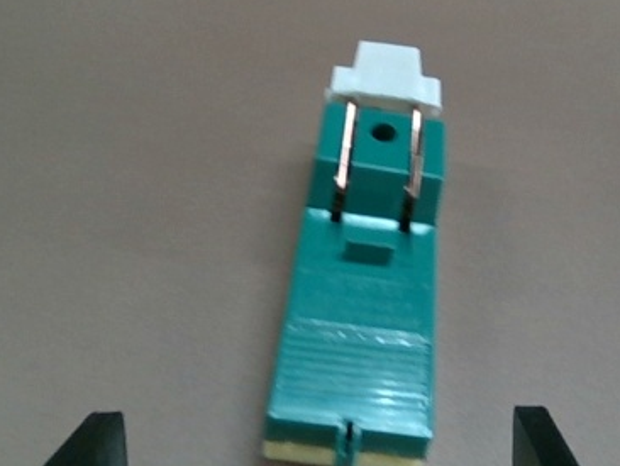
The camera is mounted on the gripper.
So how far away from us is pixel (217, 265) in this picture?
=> 22.7 cm.
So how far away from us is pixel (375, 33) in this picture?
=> 31.3 cm.
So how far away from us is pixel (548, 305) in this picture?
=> 22.7 cm.
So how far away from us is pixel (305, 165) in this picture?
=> 25.8 cm.
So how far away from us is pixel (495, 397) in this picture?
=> 20.5 cm.
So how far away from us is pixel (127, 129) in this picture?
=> 26.1 cm.
